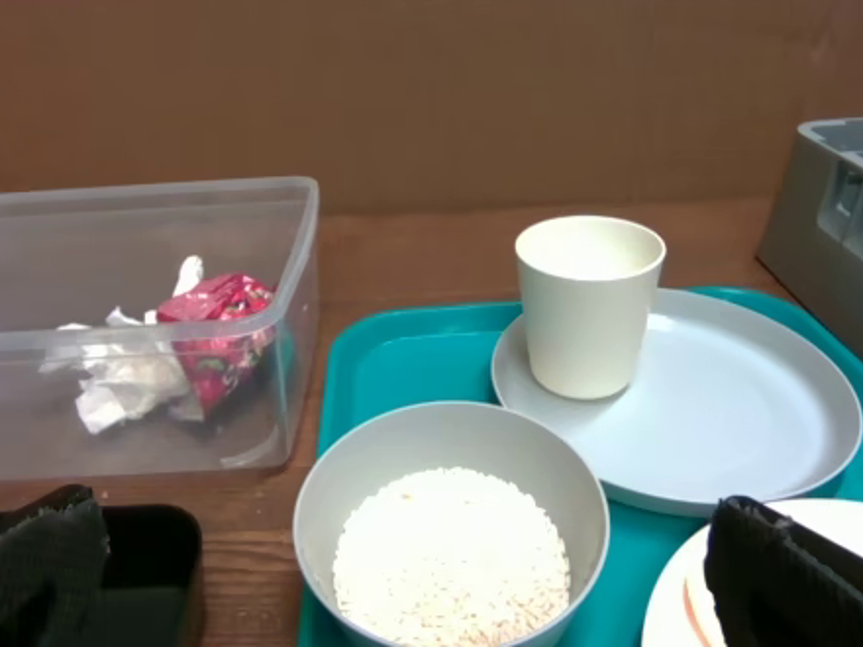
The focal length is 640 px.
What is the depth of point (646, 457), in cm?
31.9
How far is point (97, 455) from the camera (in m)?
0.322
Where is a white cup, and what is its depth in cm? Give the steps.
Location: (591, 255)
Endpoints: (591, 216), (591, 398)
Size in pixels = 398 - 216 = 182 px
True size: about 10.1 cm
Depth = focal length * true size / size in pixels = 640 * 10.1 / 182 = 35.5 cm
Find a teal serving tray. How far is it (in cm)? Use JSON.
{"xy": [412, 353], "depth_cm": 41.2}
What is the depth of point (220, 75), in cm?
57.6
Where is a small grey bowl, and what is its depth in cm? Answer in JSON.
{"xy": [438, 434], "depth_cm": 30.0}
